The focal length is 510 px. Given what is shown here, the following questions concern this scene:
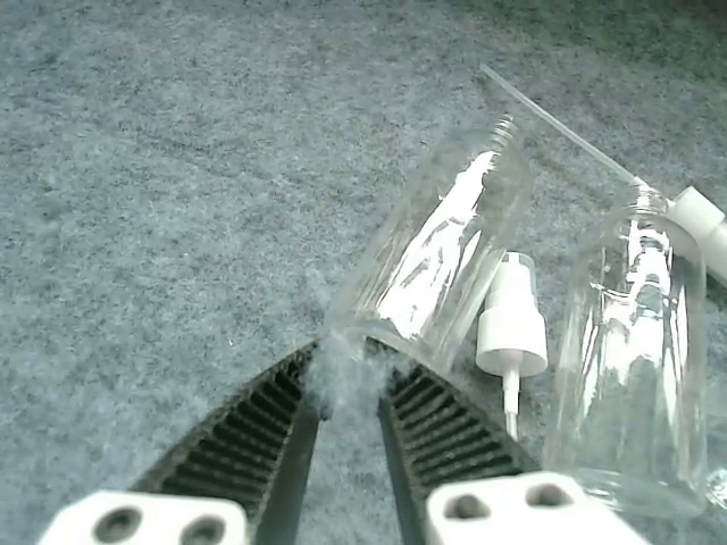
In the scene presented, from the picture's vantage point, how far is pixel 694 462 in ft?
0.45

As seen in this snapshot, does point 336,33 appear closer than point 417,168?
No

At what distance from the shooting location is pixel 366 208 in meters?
0.21

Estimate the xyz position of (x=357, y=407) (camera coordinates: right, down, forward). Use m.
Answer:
(-0.001, 0.030, 0.113)

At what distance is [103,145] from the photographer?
0.720ft

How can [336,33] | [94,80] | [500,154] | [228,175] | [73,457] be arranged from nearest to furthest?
[73,457] → [500,154] → [228,175] → [94,80] → [336,33]

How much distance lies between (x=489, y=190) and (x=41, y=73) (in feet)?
0.70

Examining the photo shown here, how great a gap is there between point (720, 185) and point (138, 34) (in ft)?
0.92

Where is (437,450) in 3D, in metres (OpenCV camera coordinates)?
(0.013, 0.031, 0.090)

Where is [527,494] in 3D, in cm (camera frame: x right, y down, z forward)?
(2.4, 3.2, 7.5)

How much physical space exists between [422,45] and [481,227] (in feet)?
0.44

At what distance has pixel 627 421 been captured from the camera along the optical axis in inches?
5.83

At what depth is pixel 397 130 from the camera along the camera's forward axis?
0.758 feet

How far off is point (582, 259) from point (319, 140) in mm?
120

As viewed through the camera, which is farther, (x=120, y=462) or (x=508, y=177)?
(x=508, y=177)

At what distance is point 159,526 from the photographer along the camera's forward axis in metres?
0.07

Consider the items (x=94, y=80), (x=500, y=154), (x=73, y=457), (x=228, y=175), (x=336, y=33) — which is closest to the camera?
(x=73, y=457)

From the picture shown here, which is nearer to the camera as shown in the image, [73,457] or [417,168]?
[73,457]

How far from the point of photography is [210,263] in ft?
0.64

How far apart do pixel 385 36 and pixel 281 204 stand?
11.4cm

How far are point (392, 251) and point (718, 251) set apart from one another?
0.13 m

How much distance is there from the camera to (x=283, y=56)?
0.820 feet

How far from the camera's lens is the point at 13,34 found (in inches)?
9.82
